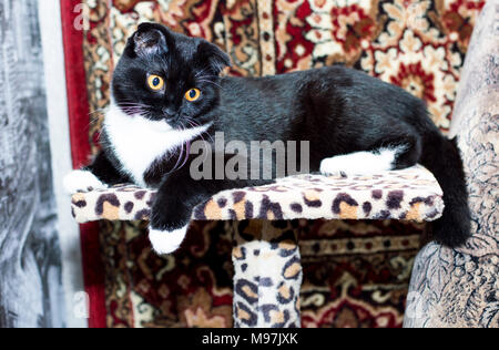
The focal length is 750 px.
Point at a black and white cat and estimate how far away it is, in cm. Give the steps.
Pixel: (247, 113)
Opposite edges: (108, 116), (457, 150)
Apparent size = sqrt((457 - 108)^2 + (150 - 116)^2) = 351 px
True size ≈ 38.9 cm
Depth = focal length * true size / apparent size = 750 * 38.9 / 351 = 83.1 cm
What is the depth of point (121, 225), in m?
1.095
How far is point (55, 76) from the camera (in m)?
1.006
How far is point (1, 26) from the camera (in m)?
0.883
